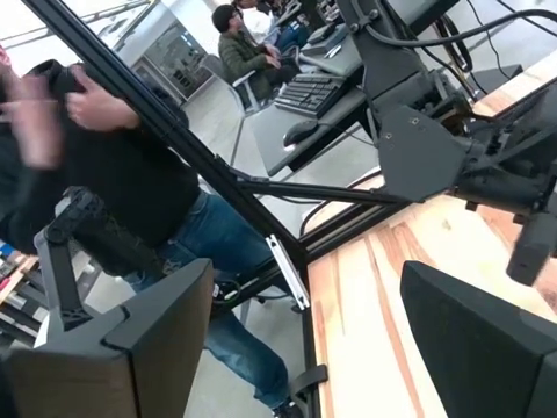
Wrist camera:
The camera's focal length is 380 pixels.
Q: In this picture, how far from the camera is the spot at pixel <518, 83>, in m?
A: 0.720 m
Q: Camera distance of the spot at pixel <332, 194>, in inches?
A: 27.2 in
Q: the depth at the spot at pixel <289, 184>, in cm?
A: 68.9 cm
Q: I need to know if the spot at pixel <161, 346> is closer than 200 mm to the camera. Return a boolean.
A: True
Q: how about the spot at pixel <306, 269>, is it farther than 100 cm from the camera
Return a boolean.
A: False
